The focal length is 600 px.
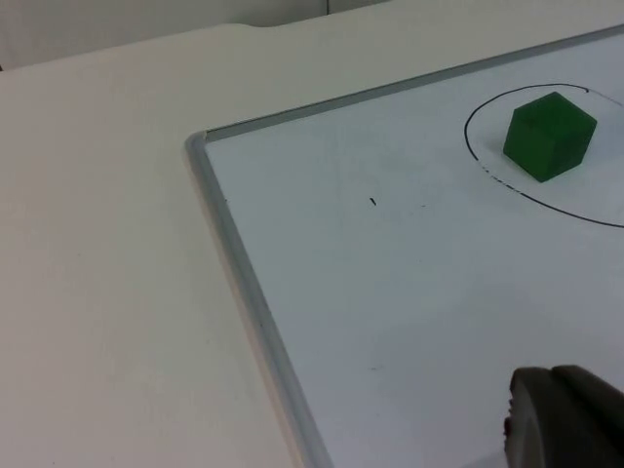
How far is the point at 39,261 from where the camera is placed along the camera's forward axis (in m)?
0.491

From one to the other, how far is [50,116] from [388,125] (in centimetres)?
34.5

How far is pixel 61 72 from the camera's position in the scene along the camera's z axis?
2.197 feet

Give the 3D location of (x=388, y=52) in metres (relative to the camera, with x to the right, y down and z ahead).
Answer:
(0.083, -0.219, 0.683)

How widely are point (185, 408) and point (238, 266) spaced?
4.86 inches

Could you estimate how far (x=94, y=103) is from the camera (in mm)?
631

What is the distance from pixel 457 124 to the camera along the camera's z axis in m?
0.591

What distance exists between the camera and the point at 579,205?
0.517 m

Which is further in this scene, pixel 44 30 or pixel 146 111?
pixel 44 30

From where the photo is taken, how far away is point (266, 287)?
46.8 cm

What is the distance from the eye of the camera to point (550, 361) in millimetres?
421

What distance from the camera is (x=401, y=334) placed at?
1.432 feet

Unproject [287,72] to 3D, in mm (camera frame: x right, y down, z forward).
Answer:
(-32, -190, 661)

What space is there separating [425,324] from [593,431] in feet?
1.164

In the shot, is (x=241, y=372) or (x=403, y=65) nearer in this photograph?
(x=241, y=372)

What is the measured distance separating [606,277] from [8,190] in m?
0.516

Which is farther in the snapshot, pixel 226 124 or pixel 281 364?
pixel 226 124
